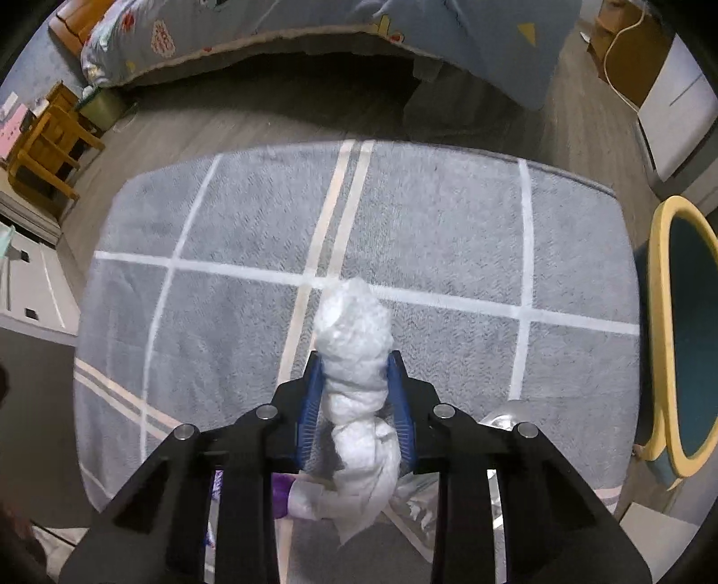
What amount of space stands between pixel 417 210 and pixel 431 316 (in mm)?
66

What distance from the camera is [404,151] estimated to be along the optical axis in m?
0.175

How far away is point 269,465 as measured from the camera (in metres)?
0.062

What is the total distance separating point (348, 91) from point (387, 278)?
0.588 m

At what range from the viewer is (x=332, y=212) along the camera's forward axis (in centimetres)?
17.1

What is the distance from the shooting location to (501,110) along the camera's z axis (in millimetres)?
380

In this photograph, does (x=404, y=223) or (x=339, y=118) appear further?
(x=339, y=118)

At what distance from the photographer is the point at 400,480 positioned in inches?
4.93

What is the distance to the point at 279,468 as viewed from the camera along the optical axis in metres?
0.064

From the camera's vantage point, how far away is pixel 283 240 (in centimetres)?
17.1

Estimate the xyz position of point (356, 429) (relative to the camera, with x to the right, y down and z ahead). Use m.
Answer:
(0.001, 0.062, 0.117)

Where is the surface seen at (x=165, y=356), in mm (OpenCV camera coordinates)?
(-138, 46, 163)

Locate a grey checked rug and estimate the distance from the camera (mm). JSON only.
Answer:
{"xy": [449, 216], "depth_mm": 159}

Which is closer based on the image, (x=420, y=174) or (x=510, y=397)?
(x=510, y=397)

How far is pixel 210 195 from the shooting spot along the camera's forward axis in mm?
191

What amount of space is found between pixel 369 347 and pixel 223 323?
4.07 inches

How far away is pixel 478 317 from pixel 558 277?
0.064m

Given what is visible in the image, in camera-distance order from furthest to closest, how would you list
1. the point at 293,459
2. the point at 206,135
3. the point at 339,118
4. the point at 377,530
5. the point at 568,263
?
1. the point at 206,135
2. the point at 339,118
3. the point at 568,263
4. the point at 377,530
5. the point at 293,459
